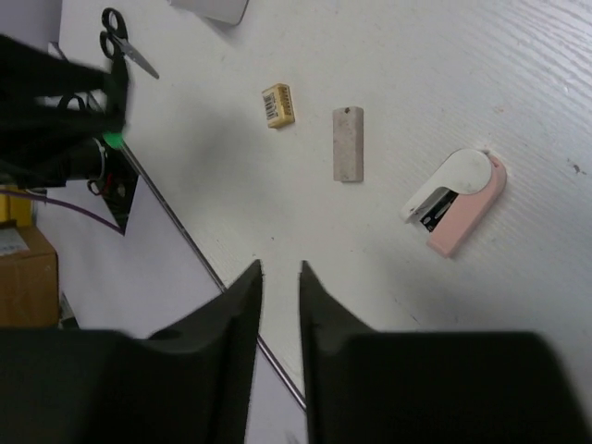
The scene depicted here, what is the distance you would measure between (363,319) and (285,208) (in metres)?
0.12

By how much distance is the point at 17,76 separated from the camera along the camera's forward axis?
229mm

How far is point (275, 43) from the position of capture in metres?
0.32

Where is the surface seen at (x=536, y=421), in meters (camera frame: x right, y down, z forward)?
(0.019, 0.016, 0.029)

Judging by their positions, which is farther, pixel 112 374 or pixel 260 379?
pixel 260 379

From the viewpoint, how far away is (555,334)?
0.21 meters

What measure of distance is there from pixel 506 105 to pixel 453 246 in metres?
0.09

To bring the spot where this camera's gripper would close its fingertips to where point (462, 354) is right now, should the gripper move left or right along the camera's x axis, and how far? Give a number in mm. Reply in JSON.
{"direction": "right", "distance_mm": 21}

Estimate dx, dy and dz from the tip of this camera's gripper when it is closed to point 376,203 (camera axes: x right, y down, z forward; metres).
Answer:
(0.066, -0.035, 0.124)

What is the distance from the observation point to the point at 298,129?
12.31 inches

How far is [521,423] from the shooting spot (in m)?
0.03

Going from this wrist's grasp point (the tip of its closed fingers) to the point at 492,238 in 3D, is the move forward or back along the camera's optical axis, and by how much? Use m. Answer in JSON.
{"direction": "forward", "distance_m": 0.073}

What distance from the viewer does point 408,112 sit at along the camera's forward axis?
9.70 inches

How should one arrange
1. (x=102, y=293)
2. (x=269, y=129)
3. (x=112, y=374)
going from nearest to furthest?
(x=112, y=374) < (x=269, y=129) < (x=102, y=293)

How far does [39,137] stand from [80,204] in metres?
0.50

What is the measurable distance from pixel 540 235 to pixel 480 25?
0.418ft

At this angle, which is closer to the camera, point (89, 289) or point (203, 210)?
point (203, 210)

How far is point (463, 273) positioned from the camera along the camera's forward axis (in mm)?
237

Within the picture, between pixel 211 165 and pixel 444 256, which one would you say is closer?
pixel 444 256

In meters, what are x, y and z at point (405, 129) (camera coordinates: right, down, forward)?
(0.076, -0.068, 0.249)

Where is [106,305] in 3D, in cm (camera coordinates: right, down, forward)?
(-35.9, 14.8, 68.1)

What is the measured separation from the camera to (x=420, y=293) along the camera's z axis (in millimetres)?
259

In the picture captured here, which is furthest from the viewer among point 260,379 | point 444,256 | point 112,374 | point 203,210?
point 203,210

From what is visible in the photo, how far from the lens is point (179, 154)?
1.448 feet

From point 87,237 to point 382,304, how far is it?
0.63 meters

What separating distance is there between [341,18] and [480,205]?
0.17 meters

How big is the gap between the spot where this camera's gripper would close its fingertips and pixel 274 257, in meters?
0.21
